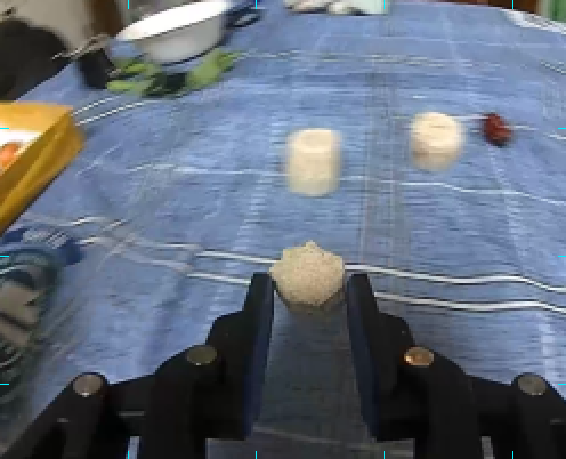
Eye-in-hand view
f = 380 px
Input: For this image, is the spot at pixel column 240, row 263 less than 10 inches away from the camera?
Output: yes
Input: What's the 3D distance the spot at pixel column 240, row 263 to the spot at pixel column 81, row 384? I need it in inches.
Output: 5.3 inches
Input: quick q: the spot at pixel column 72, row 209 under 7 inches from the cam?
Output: no
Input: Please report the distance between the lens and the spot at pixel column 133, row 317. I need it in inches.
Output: 7.2 inches
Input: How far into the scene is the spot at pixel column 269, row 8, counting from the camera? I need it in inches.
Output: 21.9 inches
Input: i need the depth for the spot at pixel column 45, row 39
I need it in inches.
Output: 39.6 inches
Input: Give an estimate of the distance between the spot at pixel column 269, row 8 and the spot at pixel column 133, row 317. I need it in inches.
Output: 22.1 inches
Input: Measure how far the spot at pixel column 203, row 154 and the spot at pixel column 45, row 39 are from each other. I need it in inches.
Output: 48.6 inches
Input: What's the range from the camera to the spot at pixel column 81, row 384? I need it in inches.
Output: 2.7 inches
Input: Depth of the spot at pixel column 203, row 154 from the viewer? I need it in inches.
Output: 10.4 inches
